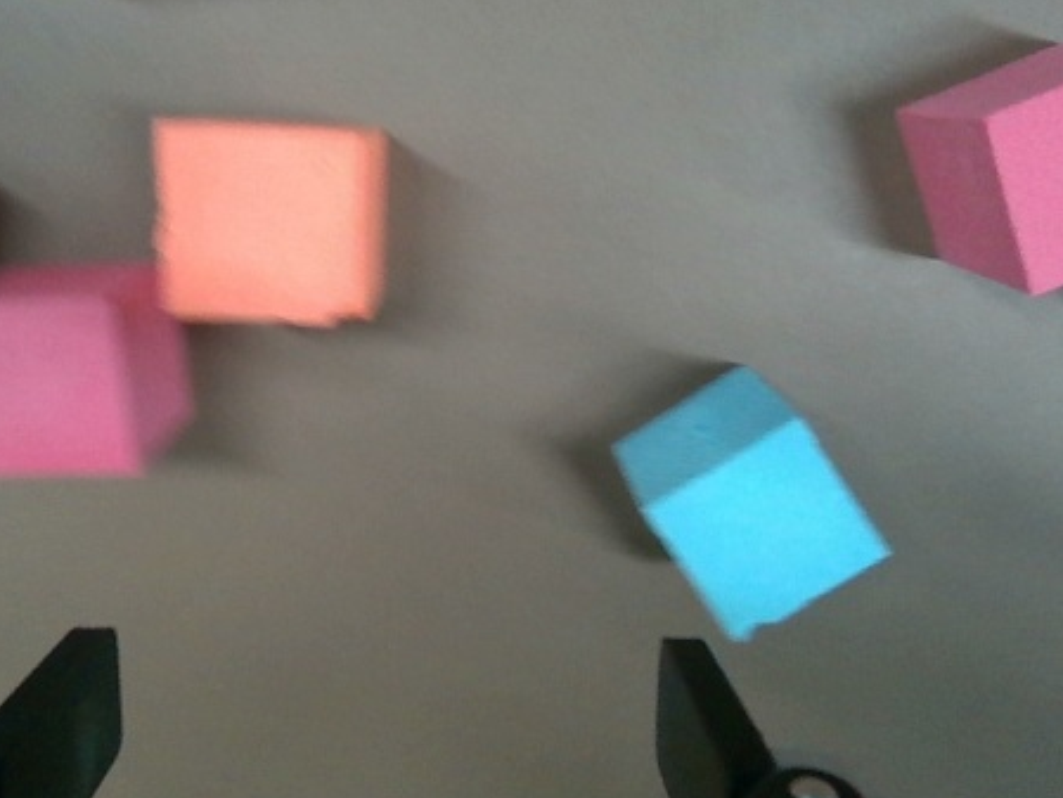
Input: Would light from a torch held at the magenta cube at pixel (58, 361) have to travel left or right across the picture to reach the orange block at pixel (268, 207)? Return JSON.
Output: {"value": "right"}
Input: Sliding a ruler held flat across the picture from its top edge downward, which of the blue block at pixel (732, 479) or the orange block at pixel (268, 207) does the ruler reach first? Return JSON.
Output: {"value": "the orange block"}
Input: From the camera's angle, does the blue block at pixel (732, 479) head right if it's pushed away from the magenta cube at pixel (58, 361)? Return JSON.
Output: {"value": "yes"}
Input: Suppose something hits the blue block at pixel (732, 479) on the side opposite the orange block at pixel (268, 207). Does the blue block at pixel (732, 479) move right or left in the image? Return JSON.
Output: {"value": "left"}
